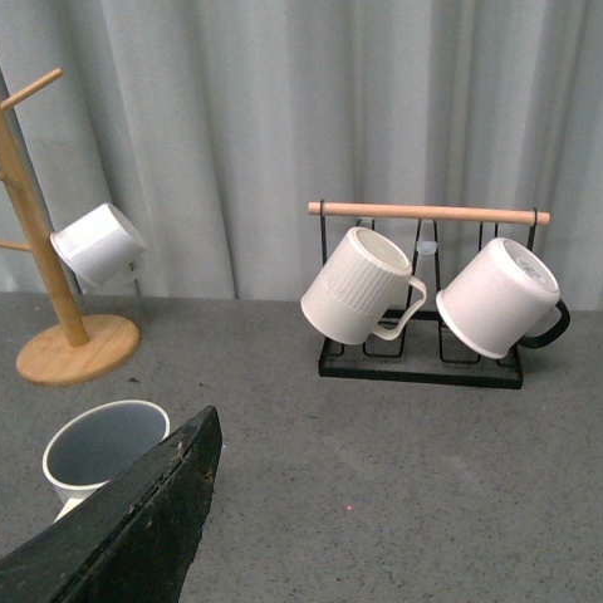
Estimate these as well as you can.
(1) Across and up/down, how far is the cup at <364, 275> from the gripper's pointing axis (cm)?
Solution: Left by 1.9 cm / down by 14.2 cm.
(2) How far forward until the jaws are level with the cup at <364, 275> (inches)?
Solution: 13.8 in.
